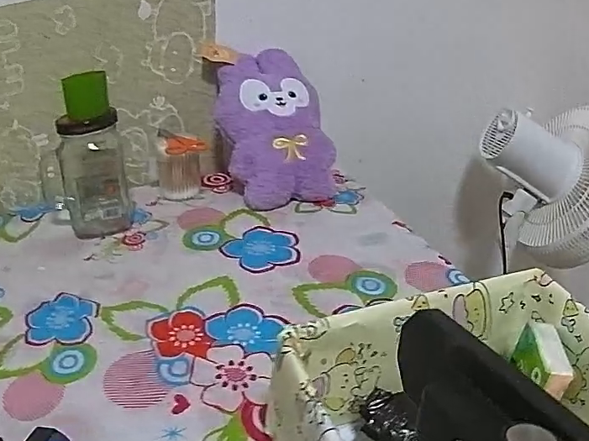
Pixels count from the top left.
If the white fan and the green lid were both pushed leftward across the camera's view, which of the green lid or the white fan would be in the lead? The green lid
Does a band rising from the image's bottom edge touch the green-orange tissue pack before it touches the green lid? Yes
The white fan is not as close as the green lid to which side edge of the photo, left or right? Left
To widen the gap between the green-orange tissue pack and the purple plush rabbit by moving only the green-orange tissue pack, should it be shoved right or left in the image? Right
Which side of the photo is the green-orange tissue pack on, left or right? Right
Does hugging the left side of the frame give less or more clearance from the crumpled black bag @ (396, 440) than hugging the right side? More
